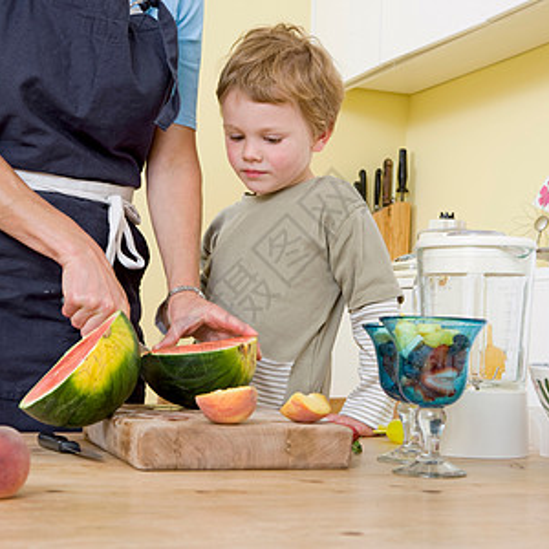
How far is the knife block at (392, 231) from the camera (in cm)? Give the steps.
Opposite edges: (389, 204), (410, 252)
Actual size ≈ 22.9 cm
Size in pixels = √((410 − 389)² + (252 − 204)²) = 52 px
Focal length ≈ 940 px
Depth = focal length × actual size ÷ size in pixels = 940 × 22.9 ÷ 52 = 414.0 cm
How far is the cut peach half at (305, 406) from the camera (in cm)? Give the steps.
Opposite edges: (279, 408), (331, 409)
Actual size ≈ 5.3 cm
Size in pixels = √((331 − 279)² + (409 − 408)²) = 52 px
Depth = focal length × actual size ÷ size in pixels = 940 × 5.3 ÷ 52 = 95.8 cm
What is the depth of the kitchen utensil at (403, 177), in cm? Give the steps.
Opposite edges: (402, 148), (402, 200)
Actual size ≈ 23.0 cm
Size in pixels = 200 − 148 = 52 px
Depth = focal length × actual size ÷ size in pixels = 940 × 23.0 ÷ 52 = 415.8 cm
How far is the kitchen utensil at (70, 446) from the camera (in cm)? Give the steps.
Opposite edges: (37, 439), (101, 455)
Actual size ≈ 6.6 cm
Size in pixels = √((101 − 37)² + (455 − 439)²) = 66 px
Depth = focal length × actual size ÷ size in pixels = 940 × 6.6 ÷ 66 = 94.0 cm
